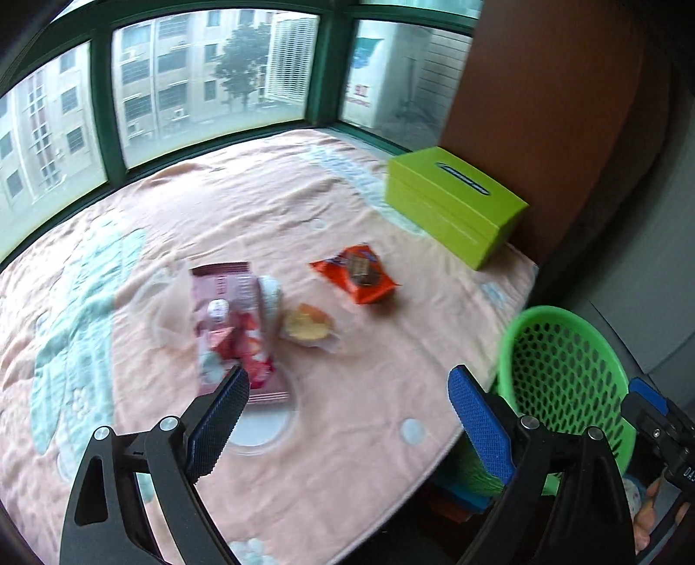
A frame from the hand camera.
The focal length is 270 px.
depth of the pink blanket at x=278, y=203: 15.9 inches
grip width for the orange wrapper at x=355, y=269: 2.2 inches
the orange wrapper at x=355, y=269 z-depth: 11.5 inches
